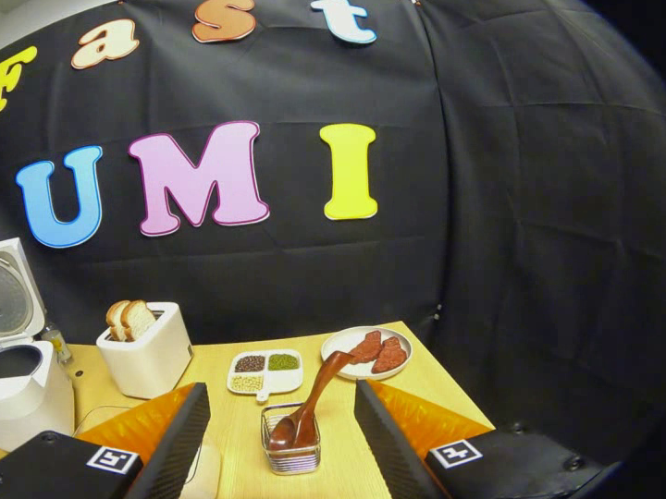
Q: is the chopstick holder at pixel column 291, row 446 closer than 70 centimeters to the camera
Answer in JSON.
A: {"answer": true}
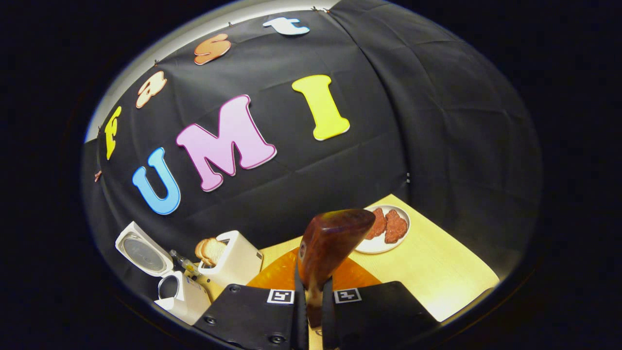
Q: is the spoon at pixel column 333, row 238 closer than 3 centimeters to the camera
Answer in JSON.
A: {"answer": false}
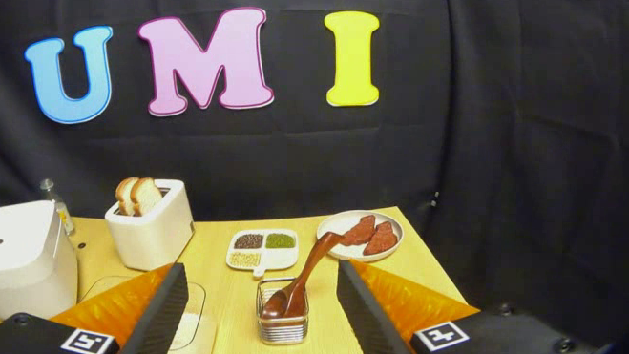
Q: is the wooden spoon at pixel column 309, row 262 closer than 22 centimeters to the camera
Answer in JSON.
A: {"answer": false}
